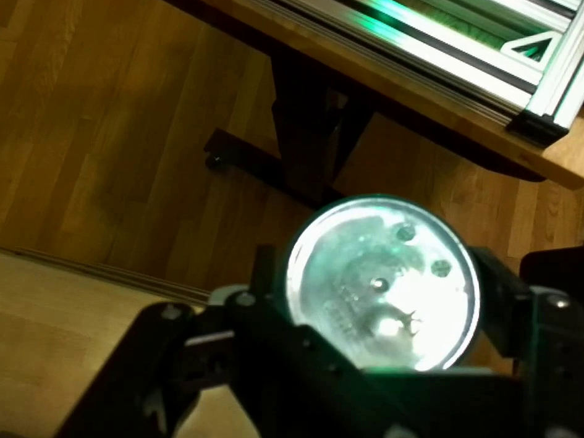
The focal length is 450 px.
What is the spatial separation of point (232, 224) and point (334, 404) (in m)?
1.269

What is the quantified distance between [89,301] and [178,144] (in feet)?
3.536

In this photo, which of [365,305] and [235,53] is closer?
[365,305]

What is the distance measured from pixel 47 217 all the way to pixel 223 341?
1.449 m

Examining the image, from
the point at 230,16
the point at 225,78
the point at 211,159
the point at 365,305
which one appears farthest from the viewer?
the point at 225,78

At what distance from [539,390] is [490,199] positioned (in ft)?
4.409

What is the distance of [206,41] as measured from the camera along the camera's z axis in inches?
57.24

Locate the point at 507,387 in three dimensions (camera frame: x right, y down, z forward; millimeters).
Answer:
(43, 34, 92)

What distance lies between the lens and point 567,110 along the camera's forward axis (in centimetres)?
36.1

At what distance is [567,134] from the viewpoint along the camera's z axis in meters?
0.398

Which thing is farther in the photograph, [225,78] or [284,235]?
[225,78]

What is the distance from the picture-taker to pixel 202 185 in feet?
4.459

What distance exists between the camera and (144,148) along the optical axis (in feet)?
4.568

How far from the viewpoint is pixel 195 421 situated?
1.145ft

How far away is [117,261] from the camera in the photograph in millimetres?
1330

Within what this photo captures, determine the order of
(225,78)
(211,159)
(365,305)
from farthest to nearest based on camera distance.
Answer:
(225,78) → (211,159) → (365,305)

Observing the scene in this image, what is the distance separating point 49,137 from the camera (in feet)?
4.654

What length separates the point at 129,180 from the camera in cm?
137.5

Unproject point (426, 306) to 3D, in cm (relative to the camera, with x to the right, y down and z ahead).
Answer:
(4.3, 2.8, 14.6)

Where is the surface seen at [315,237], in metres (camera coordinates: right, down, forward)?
(0.008, 0.006, 0.155)

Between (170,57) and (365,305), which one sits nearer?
(365,305)

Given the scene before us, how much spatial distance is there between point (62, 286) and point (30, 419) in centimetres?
10.5

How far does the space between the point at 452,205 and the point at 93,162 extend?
108.7 cm
